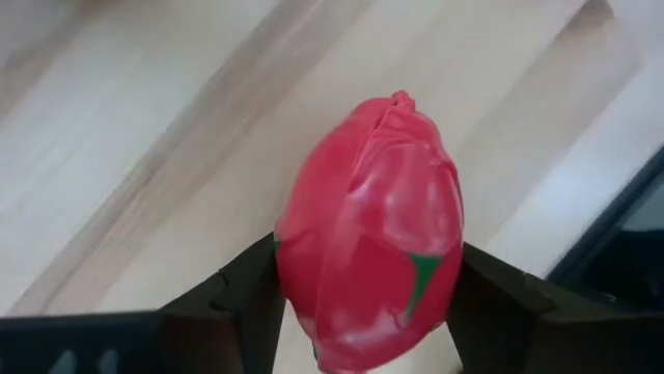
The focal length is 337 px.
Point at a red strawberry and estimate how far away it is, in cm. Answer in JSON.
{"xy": [368, 229], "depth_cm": 7.0}
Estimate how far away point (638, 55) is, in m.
0.16
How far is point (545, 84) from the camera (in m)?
0.15
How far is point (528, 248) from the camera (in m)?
0.17
